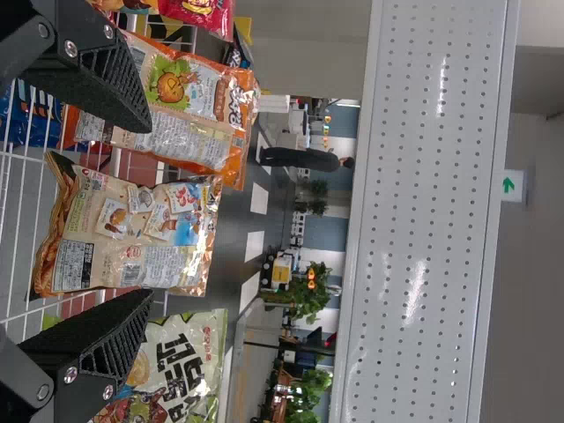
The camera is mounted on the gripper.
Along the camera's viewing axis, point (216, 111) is 0.45 m out.
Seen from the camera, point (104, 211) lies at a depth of 0.38 m.
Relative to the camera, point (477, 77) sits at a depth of 0.46 m.
